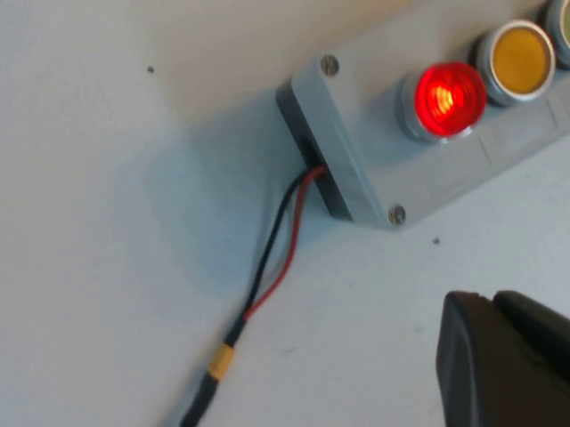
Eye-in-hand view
Measured from the camera, is the spot at [468, 191] farther than the spot at [231, 368]? Return a boolean.
False
The spot at [163, 384] closer than 100 mm to the lens? Return a boolean.
False
Tell me the distance from the viewpoint to the spot at [329, 55]. Measure in mm. A rough figure will do.
The spot at [329, 55] sits about 188 mm away.
i need the depth for the spot at [394, 310]
Measure in mm. A rough figure will do.
269 mm, roughly.
Can you measure the spot at [329, 55] to the spot at [263, 40], in mm? A rough figure will do.
Best guess: 76 mm.
